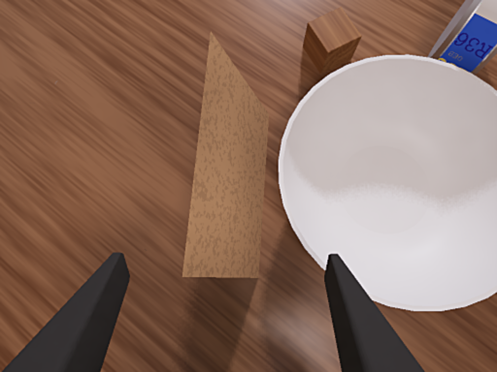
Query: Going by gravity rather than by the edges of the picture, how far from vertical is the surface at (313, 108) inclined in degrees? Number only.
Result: 25
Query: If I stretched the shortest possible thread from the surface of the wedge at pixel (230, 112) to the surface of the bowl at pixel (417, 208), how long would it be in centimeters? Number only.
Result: 2.6
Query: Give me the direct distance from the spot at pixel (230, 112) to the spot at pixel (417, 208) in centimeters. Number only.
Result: 17.1
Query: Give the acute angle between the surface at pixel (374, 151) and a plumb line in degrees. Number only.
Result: 90
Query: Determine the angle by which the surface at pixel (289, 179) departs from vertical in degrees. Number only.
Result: 26
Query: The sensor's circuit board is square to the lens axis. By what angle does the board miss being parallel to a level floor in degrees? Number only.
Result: 14
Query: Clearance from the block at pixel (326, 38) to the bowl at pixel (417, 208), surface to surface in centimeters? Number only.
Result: 3.3
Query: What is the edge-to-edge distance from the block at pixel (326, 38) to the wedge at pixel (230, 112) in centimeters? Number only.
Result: 6.2
